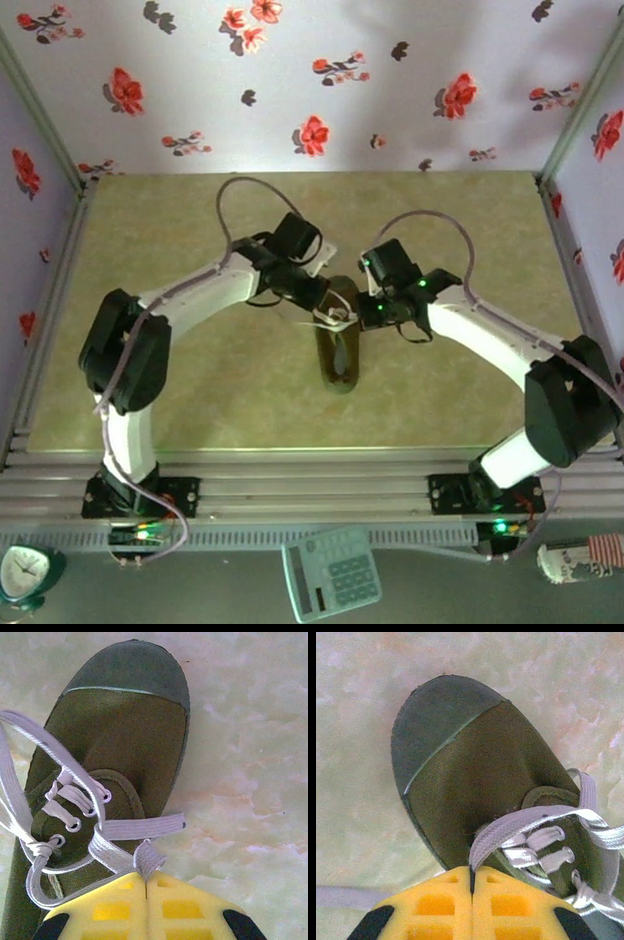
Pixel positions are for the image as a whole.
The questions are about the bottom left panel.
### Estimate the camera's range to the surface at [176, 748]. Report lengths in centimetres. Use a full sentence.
The range from the camera to the surface at [176, 748] is 15.7 centimetres.

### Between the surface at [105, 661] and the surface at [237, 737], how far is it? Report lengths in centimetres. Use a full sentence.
The segment joining the surface at [237, 737] and the surface at [105, 661] has a length of 10.8 centimetres.

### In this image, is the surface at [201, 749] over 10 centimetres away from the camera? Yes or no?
yes

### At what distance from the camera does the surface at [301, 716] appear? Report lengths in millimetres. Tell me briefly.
The depth of the surface at [301, 716] is 185 millimetres.

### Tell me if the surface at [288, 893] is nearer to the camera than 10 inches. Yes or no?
yes

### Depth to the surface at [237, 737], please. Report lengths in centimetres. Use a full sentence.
The surface at [237, 737] lies at roughly 18.9 centimetres from the camera.

